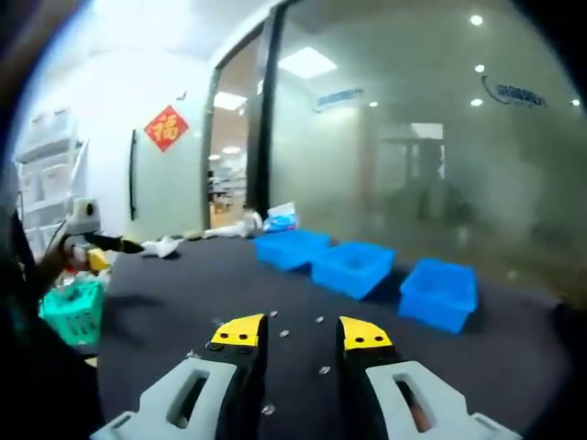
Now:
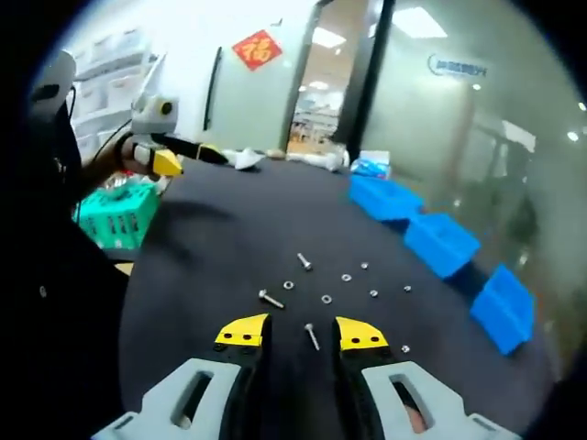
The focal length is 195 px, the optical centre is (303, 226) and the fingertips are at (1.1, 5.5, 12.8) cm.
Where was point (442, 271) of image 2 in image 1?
[357, 293]
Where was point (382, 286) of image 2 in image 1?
[293, 326]
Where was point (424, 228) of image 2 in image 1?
[328, 264]
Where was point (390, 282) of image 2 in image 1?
[301, 320]
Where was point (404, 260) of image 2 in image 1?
[313, 297]
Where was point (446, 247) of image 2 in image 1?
[355, 272]
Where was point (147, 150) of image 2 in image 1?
[82, 250]
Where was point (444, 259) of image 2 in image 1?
[357, 283]
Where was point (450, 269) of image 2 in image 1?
[366, 288]
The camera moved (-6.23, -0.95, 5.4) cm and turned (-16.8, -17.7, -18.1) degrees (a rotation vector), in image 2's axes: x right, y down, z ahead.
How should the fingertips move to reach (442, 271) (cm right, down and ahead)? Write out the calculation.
In image 1: (357, 293)
Lens distortion: too large to triangulate
Depth: about 24.4 cm
Right of the camera: about 22.0 cm
Down from the camera: about 7.2 cm
From the fingertips = (right, down, depth) - fingertips = (22.0, 7.2, 24.4) - (1.1, 5.5, 12.8) = (20.9, 1.7, 11.6) cm
Between the fingers? no
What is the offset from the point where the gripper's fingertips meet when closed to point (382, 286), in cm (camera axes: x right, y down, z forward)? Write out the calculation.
In image 1: (293, 326)
Lens distortion: too large to triangulate
Depth: about 21.5 cm
Right of the camera: about 9.7 cm
Down from the camera: about 7.4 cm
From the fingertips = (right, down, depth) - fingertips = (9.7, 7.4, 21.5) - (1.1, 5.5, 12.8) = (8.6, 1.9, 8.7) cm
Between the fingers? no
